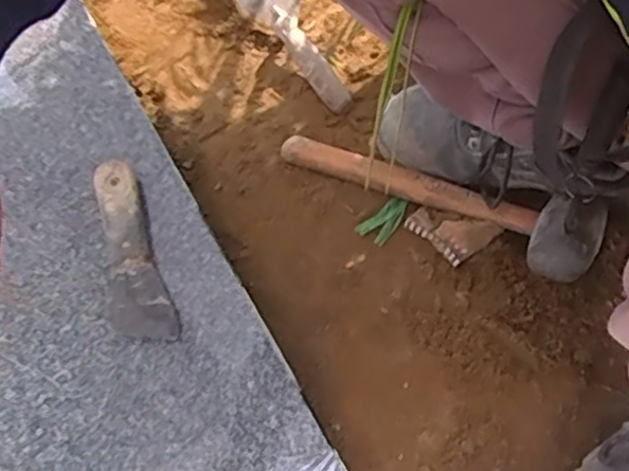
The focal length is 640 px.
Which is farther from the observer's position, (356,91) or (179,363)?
(356,91)

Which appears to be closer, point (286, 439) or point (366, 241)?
point (286, 439)

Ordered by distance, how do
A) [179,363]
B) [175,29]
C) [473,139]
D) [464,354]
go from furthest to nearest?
[175,29], [473,139], [464,354], [179,363]

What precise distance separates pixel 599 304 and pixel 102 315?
17.09 inches

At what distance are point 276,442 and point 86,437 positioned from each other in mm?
135

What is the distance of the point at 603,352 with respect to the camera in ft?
1.754

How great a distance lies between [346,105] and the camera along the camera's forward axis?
2.424 feet

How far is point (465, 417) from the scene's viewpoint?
520 millimetres

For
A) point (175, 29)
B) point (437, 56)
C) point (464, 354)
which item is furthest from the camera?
point (175, 29)

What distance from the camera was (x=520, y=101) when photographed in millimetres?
477

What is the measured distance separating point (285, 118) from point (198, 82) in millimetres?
124

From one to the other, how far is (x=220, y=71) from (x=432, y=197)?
322 mm

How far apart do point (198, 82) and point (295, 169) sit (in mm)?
186

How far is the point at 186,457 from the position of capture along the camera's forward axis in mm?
452

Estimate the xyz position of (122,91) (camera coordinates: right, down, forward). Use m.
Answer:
(-0.176, -0.132, 0.661)

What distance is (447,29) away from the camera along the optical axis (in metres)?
0.394

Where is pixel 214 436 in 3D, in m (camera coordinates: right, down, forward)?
(-0.070, 0.144, 0.458)

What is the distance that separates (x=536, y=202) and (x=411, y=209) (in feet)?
0.418

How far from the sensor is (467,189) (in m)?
0.625

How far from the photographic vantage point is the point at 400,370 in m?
0.559

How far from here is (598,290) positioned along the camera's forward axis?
1.870ft

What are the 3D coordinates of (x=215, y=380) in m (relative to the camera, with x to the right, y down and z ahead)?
(-0.072, 0.109, 0.482)

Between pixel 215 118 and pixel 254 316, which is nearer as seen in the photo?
pixel 254 316
